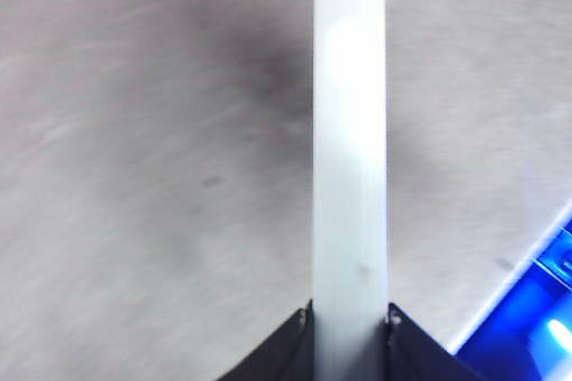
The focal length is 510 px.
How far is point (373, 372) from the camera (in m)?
0.115
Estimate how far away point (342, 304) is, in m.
0.116
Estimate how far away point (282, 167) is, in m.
0.266
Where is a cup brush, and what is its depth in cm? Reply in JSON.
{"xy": [350, 173], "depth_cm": 11.7}
